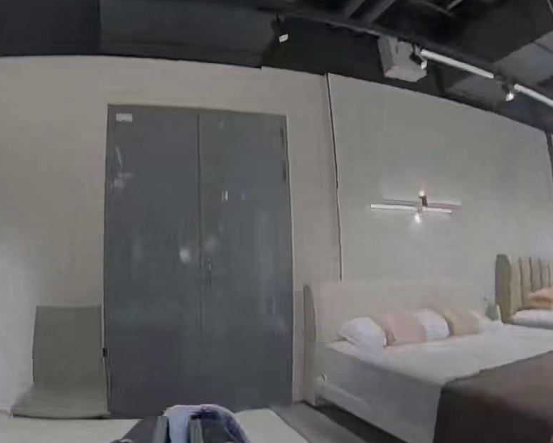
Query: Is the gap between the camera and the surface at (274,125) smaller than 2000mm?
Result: no
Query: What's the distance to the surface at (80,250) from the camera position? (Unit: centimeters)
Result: 262cm
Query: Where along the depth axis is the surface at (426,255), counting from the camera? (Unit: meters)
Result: 3.70m
